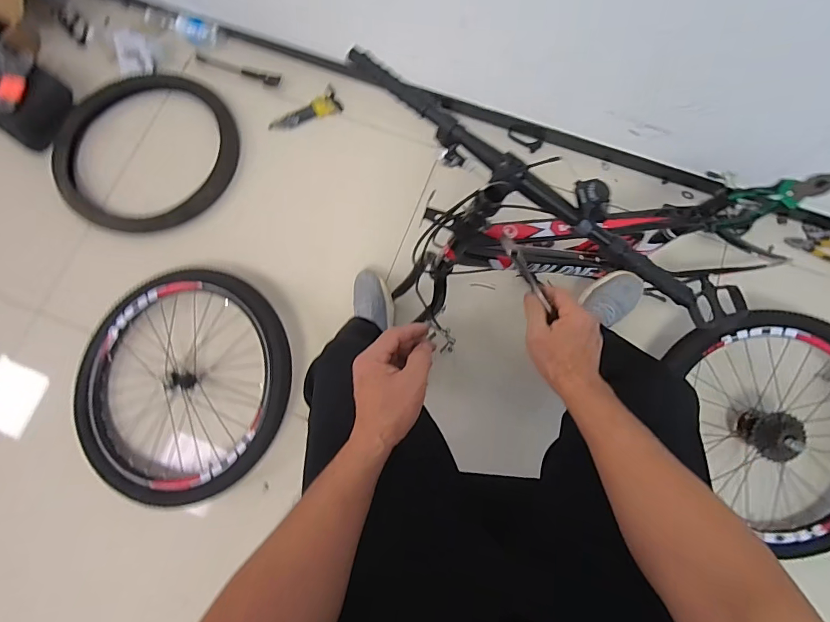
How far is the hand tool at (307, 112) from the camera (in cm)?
119.9
